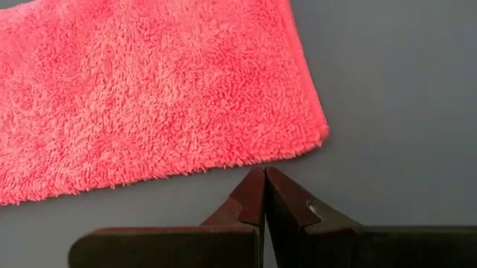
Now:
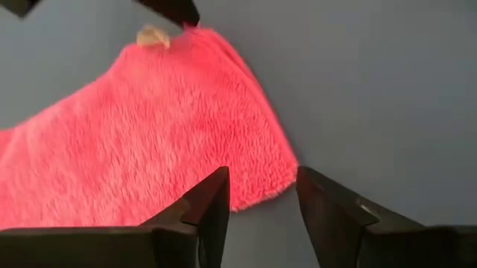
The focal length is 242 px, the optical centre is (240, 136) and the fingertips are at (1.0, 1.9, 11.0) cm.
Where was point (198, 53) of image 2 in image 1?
out of view
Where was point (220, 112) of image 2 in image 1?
[246, 52]
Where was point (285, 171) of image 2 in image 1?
[311, 132]
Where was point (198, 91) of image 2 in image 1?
[226, 24]
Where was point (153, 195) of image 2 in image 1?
[141, 129]
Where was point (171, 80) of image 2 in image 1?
[196, 5]
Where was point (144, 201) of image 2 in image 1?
[129, 134]
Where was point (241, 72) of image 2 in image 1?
[285, 13]
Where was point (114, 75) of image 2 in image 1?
out of view
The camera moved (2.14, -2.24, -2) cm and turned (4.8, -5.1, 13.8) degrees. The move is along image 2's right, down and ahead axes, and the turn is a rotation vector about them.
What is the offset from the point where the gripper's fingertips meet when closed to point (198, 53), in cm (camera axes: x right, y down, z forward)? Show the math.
In image 1: out of view, so can't triangulate
Estimated depth ≈ 17.5 cm
Right of the camera = (x - centre x) * depth / focal length = (198 - 240) * 17.5 / 242 = -3.0 cm
Down from the camera = (y - centre y) * depth / focal length = (53 - 136) * 17.5 / 242 = -6.0 cm
Offset = (right, down, depth) - fingertips = (-3.0, -6.0, 17.5) - (1.0, 1.9, 11.0) = (-4.0, -7.9, 6.5) cm
Between the fingers? no
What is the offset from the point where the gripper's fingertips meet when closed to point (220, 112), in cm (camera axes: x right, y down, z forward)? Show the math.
In image 1: (246, 52)
Lens distortion: small
Corrected for the turn = (246, 52) rotated by (-4.8, 5.1, -13.8) degrees = (250, 72)
Parallax in y = 72 - 112 = -40 px
Pixels from centre = 72 - 136 = -64 px
Depth = (focal length * move down - pixels from centre * move ahead) / parallax = (242 * (-2.24) - (-64) * (-2)) / (-40) = (-542.08 - 128) / (-40) = -670.08 / (-40) = 16.8 cm
Right of the camera = (x - centre x) * depth / focal length = (220 - 240) * 16.8 / 242 = -1.4 cm
Down from the camera = (y - centre y) * depth / focal length = (112 - 136) * 16.8 / 242 = -1.7 cm
Offset = (right, down, depth) - fingertips = (-1.4, -1.7, 16.8) - (1.0, 1.9, 11.0) = (-2.4, -3.6, 5.8) cm
Between the fingers? no
